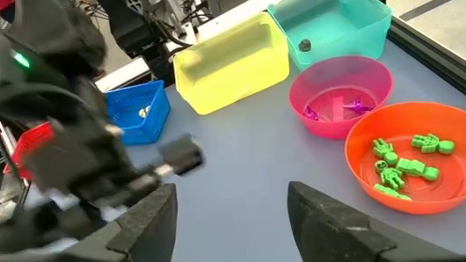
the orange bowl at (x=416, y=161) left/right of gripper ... Right
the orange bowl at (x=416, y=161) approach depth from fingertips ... 6.5 inches
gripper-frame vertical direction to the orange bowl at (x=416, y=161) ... Down
